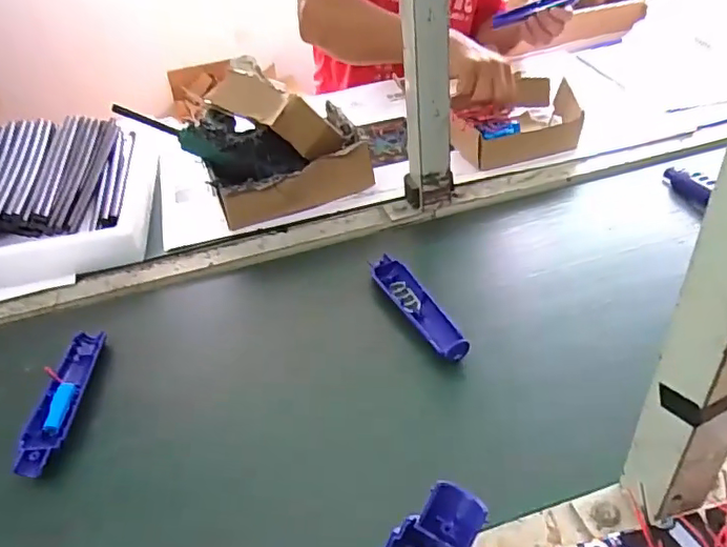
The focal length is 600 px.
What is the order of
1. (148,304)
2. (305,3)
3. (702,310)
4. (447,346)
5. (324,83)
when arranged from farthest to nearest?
(324,83) → (305,3) → (148,304) → (447,346) → (702,310)

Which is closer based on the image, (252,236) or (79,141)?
(252,236)

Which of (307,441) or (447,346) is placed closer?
(447,346)

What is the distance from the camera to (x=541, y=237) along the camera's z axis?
72.5cm

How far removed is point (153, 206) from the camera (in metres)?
0.813

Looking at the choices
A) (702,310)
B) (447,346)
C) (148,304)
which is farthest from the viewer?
(148,304)

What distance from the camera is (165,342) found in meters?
0.628

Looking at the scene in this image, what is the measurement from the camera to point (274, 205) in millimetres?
745

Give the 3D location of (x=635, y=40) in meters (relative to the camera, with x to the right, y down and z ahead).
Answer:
(0.550, -0.472, 1.209)

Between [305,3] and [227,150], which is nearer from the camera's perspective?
[227,150]

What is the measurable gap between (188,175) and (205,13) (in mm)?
1644

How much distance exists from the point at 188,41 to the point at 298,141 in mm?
1840

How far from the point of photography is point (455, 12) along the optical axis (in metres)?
1.151

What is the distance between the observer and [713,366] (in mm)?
321

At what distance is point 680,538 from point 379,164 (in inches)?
23.91

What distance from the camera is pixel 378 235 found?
2.498ft

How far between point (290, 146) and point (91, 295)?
0.305 m

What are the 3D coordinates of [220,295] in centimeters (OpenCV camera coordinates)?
(-16.5, 2.5, 68.6)

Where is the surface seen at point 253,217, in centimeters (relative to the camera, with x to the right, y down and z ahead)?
(-13.6, -7.0, 74.2)

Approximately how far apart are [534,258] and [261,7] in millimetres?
1959

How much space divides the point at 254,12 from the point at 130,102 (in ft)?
2.006

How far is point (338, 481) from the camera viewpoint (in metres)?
0.694

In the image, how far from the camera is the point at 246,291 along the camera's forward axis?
0.700 metres
